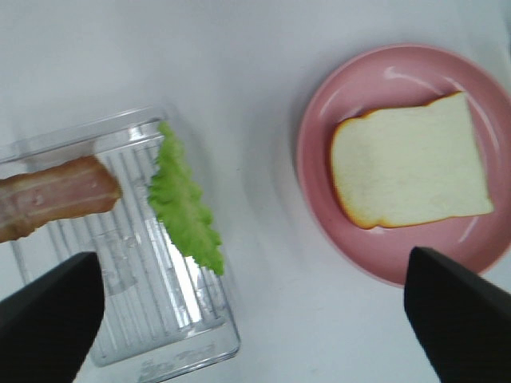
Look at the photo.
In the wrist camera image, does the gripper need to move up or down to point straight at the pink plate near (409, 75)?
Up
How much more must the gripper move forward for its fingers to be level with the bread slice?
209 millimetres
How far is it from the fingertips to the bacon?
257 millimetres
What's the distance to the pink plate from the camera position?
359 millimetres
How should I move, left or right, to get my gripper in line with the pink plate?
Right
